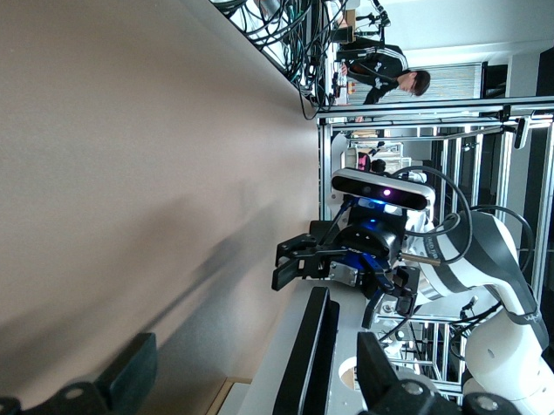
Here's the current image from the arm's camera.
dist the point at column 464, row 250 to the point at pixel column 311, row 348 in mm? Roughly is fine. 332 mm
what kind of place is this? It looks like a robotics lab or workshop.
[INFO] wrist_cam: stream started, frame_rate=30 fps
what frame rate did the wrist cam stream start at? The wrist cam stream started at 30 fps.
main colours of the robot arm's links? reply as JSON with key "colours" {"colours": ["white", "grey"]}
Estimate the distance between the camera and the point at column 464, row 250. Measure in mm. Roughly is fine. 436 mm
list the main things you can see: A robot arm with a gripper and camera, metal framing, a bundle of cables, a plain wall or panel, and a person in the background.
